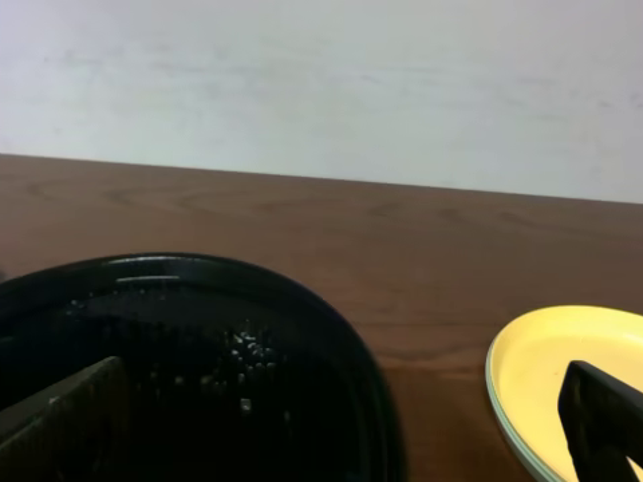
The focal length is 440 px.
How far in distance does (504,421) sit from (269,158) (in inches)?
18.30

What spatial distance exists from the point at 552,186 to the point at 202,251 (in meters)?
0.481

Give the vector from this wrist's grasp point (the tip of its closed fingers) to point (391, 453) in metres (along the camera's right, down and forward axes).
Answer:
(0.035, 0.084, 0.145)

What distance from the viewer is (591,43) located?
0.506 metres

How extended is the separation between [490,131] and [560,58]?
11.7 centimetres

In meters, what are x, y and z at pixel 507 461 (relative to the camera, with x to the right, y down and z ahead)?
(0.112, 0.133, 0.255)

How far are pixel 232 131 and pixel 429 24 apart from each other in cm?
29.1

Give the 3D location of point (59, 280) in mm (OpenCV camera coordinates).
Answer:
(-219, 33, 371)

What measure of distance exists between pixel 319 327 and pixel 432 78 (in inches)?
14.73

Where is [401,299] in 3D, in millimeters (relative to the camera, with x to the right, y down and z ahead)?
(72, 52, 389)

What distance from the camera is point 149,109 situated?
60.3 centimetres

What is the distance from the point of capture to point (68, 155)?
2.145 feet

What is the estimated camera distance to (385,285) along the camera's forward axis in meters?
0.407

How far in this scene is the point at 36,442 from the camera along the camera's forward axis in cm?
6.7

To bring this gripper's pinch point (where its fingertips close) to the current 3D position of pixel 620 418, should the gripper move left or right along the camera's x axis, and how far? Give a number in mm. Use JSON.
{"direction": "right", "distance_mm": 50}

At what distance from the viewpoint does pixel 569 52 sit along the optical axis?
51.5cm

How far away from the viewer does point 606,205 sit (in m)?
0.578

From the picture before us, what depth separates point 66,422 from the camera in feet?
0.242

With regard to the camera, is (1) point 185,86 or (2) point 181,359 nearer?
(2) point 181,359

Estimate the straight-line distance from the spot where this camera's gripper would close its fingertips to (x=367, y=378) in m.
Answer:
0.202

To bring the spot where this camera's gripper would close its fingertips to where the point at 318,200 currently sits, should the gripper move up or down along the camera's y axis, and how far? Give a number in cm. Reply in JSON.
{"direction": "up", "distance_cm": 8.7}

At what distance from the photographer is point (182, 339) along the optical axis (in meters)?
0.333

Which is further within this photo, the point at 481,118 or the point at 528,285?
the point at 481,118

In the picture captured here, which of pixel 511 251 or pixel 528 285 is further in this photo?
pixel 511 251

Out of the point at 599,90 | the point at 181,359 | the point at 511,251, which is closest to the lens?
the point at 181,359

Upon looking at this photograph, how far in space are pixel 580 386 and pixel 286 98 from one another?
0.544 meters

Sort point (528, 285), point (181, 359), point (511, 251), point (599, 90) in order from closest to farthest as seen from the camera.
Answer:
point (181, 359) < point (528, 285) < point (511, 251) < point (599, 90)
